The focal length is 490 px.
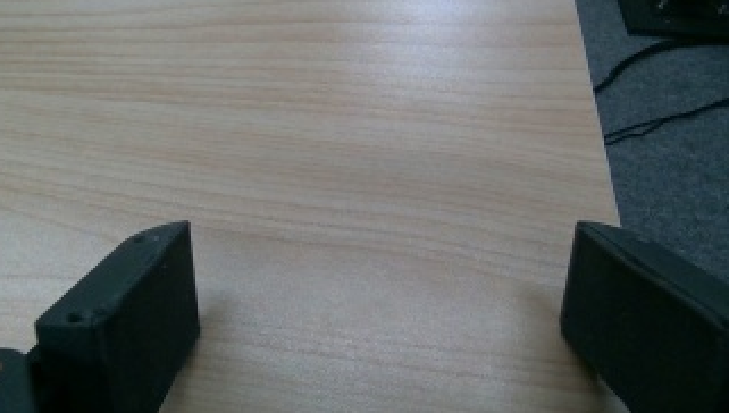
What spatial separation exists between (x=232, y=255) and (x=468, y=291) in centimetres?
5.4

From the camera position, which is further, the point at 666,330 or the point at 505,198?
the point at 505,198

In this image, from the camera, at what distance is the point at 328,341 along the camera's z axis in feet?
0.33

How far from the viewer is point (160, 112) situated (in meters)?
0.14

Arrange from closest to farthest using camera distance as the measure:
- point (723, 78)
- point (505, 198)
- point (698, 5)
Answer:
point (505, 198)
point (723, 78)
point (698, 5)

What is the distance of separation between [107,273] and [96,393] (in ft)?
0.06

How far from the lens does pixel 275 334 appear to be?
0.333 feet

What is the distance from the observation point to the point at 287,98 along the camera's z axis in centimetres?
14.0

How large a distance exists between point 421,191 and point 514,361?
45mm

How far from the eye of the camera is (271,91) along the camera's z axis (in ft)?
0.46

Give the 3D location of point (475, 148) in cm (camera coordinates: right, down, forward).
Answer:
(2.9, -1.5, 13.3)

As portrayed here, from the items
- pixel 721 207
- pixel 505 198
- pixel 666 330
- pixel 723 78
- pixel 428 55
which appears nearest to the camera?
pixel 666 330

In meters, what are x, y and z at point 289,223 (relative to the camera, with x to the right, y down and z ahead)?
(-0.018, 0.004, 0.117)

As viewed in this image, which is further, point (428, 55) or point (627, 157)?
point (627, 157)

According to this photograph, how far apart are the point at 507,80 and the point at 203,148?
0.09 m

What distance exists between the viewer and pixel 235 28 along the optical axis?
15.6 centimetres

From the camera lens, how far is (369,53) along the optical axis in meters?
0.15

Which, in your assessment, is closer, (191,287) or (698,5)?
(191,287)

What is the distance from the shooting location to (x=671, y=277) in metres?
0.07

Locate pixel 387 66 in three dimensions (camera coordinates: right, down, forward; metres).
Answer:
(0.007, -0.041, 0.149)

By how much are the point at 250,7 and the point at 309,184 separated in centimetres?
7.5

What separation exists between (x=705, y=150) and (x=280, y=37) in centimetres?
123.3

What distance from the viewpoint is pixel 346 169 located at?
12.7cm
